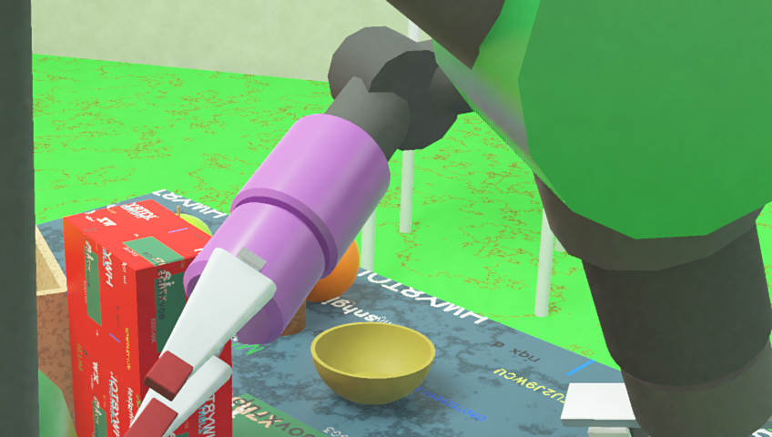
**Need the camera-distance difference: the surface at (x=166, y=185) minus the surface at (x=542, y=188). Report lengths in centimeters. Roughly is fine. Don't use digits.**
Two hundred eighty-eight centimetres

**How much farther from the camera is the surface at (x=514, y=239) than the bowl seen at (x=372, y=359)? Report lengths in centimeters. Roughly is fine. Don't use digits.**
Two hundred seven centimetres

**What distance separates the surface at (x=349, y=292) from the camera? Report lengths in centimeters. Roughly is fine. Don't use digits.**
One hundred eleven centimetres

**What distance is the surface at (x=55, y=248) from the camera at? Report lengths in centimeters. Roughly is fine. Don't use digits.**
One hundred eighteen centimetres

